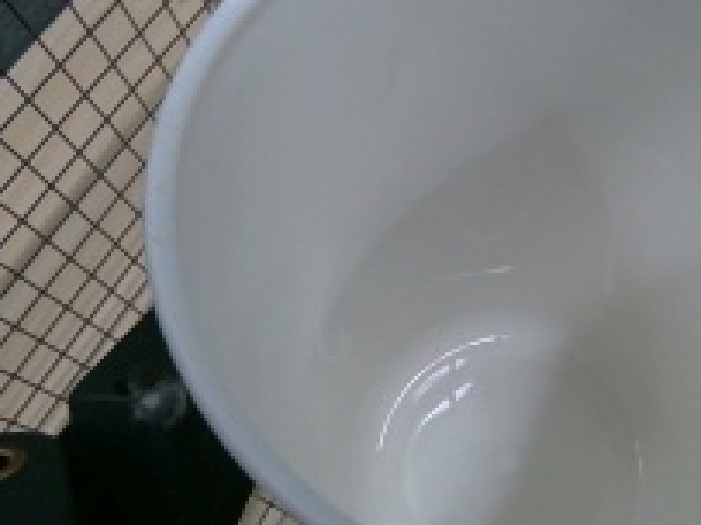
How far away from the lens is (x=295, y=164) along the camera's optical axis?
73mm

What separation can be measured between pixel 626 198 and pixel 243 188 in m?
0.050

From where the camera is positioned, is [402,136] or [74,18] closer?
[402,136]

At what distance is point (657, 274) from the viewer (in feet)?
0.312

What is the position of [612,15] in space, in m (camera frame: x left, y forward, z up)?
(-0.026, 0.070, 0.024)

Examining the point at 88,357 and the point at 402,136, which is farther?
the point at 88,357

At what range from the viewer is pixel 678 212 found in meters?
0.085

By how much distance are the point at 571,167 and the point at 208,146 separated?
0.049 m

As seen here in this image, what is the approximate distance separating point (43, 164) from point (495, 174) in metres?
0.307

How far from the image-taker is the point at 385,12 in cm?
6.8

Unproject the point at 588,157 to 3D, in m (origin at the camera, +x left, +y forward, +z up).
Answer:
(-0.029, 0.088, 0.013)

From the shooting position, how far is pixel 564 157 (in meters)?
0.089

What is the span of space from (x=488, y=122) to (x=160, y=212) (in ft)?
0.147

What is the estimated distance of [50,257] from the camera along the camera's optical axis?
1.105ft

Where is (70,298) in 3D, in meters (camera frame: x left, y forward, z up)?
(0.111, 0.326, -0.014)

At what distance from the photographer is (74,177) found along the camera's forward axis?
351mm

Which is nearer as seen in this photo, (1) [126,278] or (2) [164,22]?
(1) [126,278]

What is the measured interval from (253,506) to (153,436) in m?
0.212

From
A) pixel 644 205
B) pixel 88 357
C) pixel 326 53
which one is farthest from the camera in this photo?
pixel 88 357

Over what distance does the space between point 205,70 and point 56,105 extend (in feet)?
1.124

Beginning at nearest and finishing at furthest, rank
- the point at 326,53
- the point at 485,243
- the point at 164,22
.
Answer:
the point at 326,53 < the point at 485,243 < the point at 164,22

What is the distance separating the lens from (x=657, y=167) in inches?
3.27

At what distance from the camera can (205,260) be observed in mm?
58
